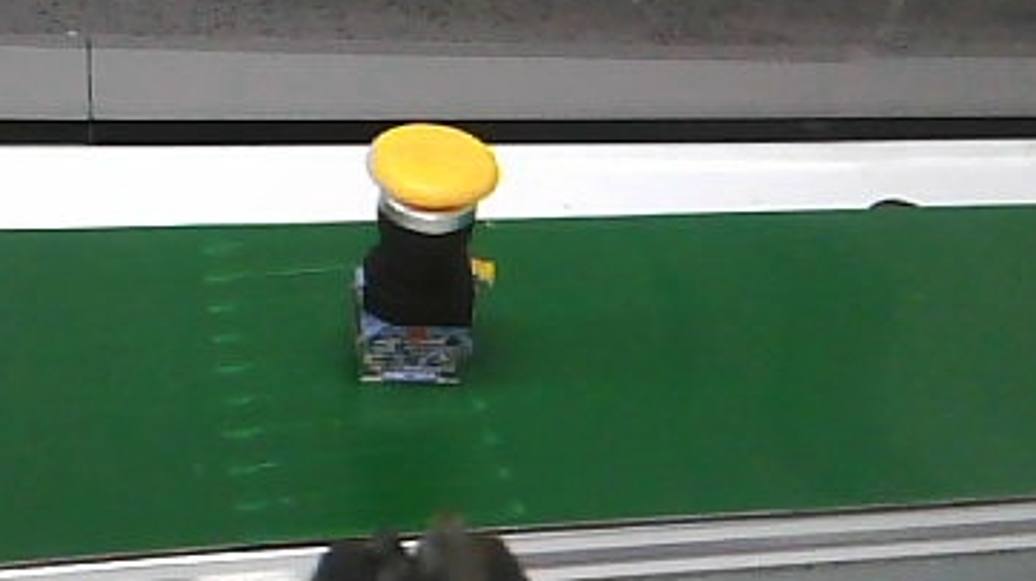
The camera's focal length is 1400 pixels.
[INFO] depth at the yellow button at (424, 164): 39.6 cm
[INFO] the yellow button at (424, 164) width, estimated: 3.6 cm
